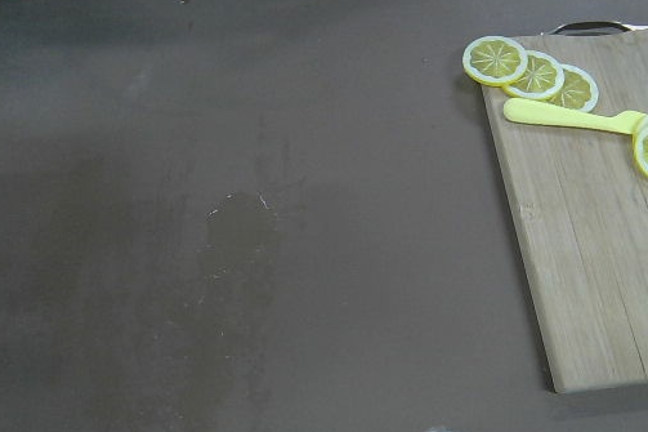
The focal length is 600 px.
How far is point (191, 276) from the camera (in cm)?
46.4
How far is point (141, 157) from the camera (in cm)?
50.6
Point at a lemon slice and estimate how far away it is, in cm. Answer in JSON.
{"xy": [496, 59], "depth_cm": 54.0}
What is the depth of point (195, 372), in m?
0.434
